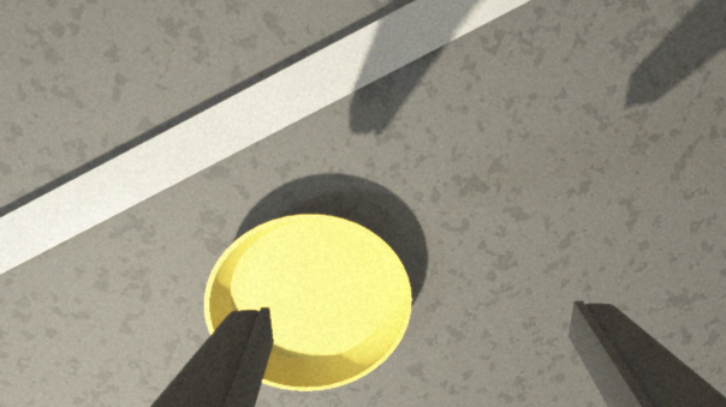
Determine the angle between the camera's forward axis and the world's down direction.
22 deg
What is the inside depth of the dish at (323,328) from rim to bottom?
0.4in
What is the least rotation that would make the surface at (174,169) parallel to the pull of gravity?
90 deg
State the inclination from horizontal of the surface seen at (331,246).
0 deg
